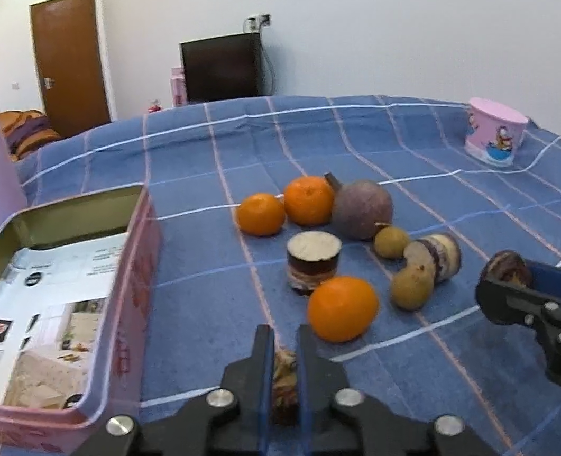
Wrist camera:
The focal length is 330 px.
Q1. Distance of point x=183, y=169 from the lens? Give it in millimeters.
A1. 382

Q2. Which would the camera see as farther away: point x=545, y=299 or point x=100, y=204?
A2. point x=100, y=204

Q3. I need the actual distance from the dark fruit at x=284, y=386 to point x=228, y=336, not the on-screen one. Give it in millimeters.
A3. 62

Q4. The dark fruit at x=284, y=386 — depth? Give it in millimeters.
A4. 122

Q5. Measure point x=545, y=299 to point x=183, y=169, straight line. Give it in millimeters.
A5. 378

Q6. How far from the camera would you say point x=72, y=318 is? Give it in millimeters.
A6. 183

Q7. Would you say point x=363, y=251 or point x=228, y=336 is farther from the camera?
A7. point x=363, y=251

